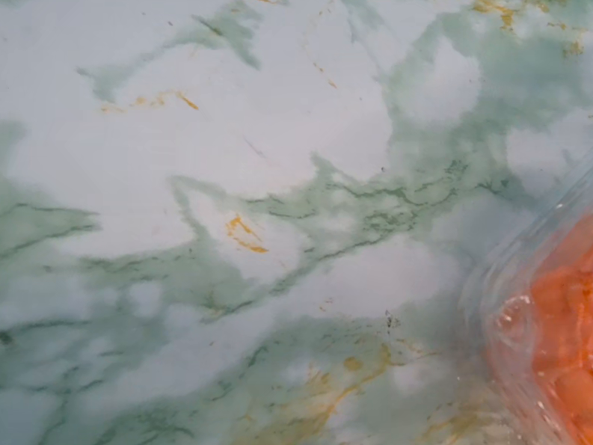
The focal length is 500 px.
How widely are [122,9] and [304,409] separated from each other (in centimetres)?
11.6

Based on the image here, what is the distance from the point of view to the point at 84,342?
0.137m

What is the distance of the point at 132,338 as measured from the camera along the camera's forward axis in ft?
0.458

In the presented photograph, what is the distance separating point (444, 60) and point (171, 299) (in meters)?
0.123

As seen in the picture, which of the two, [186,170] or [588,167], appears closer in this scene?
[186,170]

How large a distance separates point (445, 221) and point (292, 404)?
0.247ft

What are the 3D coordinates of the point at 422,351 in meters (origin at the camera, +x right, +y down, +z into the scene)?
(0.040, 0.038, 0.152)

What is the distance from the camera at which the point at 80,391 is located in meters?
0.134

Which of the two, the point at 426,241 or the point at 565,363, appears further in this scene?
the point at 426,241

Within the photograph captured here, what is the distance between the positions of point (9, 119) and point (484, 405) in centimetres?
14.9

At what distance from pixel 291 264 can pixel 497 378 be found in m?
0.075

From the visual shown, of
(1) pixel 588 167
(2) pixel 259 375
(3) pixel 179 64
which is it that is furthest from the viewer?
(1) pixel 588 167

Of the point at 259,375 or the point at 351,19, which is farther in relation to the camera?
the point at 351,19

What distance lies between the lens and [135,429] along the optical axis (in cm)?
13.3

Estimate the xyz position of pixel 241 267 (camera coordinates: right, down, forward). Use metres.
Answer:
(-0.013, 0.012, 0.150)

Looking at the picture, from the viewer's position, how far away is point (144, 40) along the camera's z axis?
16.3 cm

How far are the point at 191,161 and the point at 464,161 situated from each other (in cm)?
8.9

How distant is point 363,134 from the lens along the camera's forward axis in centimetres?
17.0

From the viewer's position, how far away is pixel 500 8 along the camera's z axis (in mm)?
201

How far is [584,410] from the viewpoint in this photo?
10.9 centimetres

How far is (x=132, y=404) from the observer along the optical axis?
0.443ft

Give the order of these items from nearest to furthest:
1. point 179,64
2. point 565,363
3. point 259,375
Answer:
1. point 565,363
2. point 259,375
3. point 179,64

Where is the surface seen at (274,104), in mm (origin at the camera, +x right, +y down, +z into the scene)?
(-4, -33, 167)
